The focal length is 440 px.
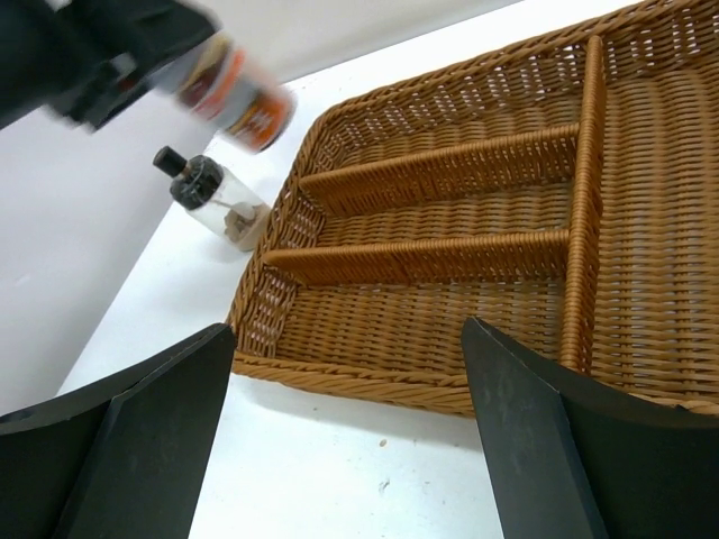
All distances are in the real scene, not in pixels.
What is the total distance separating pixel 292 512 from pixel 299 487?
0.017m

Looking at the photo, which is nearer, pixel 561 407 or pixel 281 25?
pixel 561 407

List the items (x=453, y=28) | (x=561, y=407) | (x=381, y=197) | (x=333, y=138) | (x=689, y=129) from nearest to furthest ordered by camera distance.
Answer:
(x=561, y=407)
(x=689, y=129)
(x=381, y=197)
(x=333, y=138)
(x=453, y=28)

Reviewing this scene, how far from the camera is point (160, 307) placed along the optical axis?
0.577m

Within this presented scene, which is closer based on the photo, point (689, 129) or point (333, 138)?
point (689, 129)

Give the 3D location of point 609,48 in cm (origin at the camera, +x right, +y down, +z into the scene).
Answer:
(18.4, -16.7, 32.4)

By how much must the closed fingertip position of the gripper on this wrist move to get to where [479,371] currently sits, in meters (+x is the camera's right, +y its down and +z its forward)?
(0.039, 0.009, -0.021)

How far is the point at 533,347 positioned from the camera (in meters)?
0.280

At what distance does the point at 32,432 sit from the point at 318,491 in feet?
0.941

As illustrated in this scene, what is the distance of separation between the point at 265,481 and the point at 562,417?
0.320 m

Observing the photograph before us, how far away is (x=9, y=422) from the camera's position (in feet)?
0.227

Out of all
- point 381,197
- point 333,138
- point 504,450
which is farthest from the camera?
point 333,138

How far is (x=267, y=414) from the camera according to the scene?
0.377 meters

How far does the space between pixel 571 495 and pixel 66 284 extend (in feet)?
2.528

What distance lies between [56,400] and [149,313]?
542 mm

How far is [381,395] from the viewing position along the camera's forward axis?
25.8cm

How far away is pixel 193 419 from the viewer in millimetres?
113

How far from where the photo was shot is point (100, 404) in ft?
0.261

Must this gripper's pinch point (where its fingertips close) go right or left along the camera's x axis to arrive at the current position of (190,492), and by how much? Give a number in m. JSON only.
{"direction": "left", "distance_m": 0.038}

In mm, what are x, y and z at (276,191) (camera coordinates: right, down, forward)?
(-107, -104, 562)

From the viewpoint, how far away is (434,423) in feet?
0.964

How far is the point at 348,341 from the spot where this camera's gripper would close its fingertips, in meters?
0.212

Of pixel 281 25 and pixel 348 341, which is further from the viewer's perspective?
pixel 281 25

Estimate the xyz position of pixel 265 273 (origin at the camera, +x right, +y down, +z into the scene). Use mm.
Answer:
(-86, 0, 396)

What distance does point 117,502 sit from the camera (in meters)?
0.079

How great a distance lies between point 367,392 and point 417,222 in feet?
0.577

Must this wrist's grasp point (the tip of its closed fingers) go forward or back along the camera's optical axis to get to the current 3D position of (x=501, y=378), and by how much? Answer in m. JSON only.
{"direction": "back", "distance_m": 0.042}
